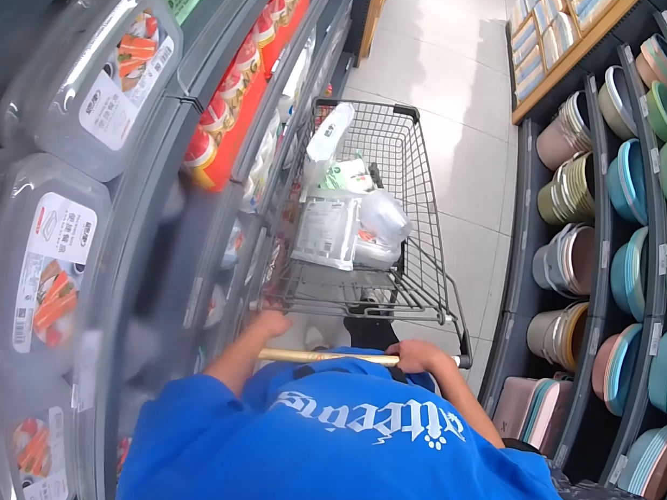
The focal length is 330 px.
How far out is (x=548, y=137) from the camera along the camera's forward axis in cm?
162.0

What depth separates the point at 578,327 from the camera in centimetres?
115.1

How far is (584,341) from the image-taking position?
0.999 m

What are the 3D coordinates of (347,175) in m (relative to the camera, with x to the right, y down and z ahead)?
(0.051, -0.280, 1.237)

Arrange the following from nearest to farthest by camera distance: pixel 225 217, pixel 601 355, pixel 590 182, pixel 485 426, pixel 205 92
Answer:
pixel 205 92
pixel 485 426
pixel 225 217
pixel 601 355
pixel 590 182

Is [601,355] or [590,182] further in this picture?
[590,182]

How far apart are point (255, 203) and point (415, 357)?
0.589 m

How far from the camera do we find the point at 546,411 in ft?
3.548

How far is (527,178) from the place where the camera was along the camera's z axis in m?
1.715

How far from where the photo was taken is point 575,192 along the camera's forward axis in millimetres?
1303

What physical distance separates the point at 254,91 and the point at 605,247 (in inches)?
54.32

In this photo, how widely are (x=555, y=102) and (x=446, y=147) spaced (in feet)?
2.495

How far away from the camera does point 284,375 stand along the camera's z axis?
64.0 cm

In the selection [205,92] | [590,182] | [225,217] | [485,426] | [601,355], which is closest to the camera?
[205,92]

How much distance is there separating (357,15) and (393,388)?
5.752 feet

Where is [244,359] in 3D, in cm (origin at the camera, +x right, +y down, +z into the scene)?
(-16.6, 20.4, 58.3)

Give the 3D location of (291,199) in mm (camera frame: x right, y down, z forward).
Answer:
(-165, -198, 1301)

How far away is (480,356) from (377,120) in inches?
53.41

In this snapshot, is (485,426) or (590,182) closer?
(485,426)

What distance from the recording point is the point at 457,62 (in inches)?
80.58

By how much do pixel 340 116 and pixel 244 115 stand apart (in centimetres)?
49.4

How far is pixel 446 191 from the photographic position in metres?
1.799
